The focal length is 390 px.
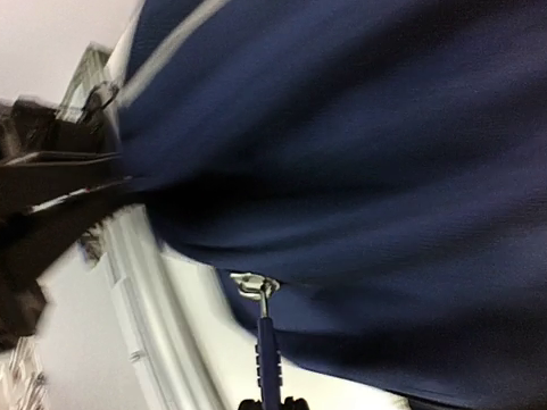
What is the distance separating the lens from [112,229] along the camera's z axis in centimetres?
42.5

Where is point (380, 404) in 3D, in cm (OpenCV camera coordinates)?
(6.0, 11.3, 19.6)

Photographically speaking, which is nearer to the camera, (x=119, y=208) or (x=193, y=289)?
(x=119, y=208)

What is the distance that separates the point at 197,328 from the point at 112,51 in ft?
1.565

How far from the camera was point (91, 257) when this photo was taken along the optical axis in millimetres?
464

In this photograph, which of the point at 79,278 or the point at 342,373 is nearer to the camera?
the point at 342,373

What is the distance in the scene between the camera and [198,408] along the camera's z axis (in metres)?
0.289

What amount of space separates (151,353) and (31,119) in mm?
300

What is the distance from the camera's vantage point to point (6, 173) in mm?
125

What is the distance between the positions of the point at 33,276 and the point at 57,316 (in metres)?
0.521

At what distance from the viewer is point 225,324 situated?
291 millimetres

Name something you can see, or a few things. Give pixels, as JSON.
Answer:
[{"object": "bag", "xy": [438, 148]}]

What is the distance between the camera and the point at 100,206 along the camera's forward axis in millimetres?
151

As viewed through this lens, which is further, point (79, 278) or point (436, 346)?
point (79, 278)

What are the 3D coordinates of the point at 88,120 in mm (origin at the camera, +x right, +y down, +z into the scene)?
(-243, -111, 468)

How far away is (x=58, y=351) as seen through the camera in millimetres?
550

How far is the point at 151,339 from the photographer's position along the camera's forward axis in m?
0.341

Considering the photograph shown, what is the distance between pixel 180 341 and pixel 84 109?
36.9 cm
